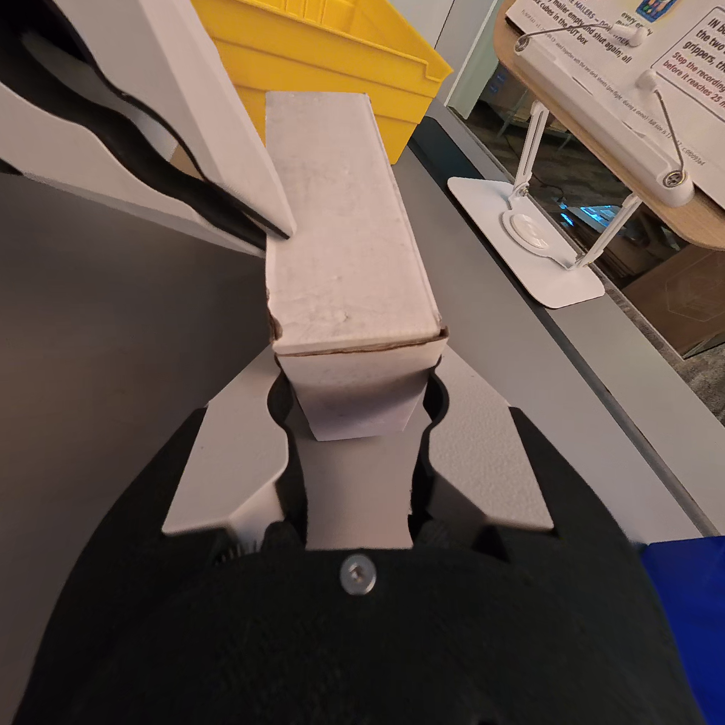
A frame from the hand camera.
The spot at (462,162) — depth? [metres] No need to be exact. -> Maybe 0.46 metres.
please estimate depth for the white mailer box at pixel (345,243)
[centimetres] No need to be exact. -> Around 10 centimetres.
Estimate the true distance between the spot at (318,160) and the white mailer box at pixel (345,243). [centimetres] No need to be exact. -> My estimate is 5 centimetres.
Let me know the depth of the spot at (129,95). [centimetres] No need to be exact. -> It's 7 centimetres away.
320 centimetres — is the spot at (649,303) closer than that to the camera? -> yes
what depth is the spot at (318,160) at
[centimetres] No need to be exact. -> Around 12 centimetres.
